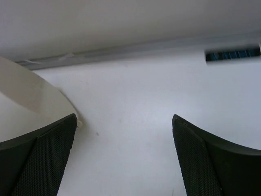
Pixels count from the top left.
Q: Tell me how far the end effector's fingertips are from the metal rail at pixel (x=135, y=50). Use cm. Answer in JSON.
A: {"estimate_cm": 33.9}
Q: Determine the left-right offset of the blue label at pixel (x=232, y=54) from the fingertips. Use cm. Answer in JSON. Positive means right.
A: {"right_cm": 23.6}
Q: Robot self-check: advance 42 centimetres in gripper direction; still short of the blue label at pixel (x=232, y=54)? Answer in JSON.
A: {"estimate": false}
